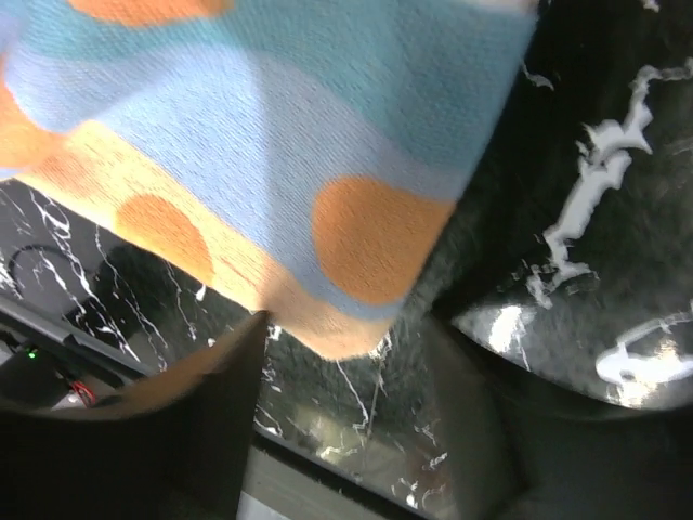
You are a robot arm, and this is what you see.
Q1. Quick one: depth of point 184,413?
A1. 0.071 m or so.

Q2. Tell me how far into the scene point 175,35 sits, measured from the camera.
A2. 0.098 m.

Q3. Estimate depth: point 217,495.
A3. I'd estimate 0.088 m.

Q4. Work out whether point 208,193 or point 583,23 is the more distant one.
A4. Point 208,193, I'd say.

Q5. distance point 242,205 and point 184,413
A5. It's about 0.072 m.

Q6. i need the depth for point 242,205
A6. Looks like 0.128 m.

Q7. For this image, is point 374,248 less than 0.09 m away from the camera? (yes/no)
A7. No

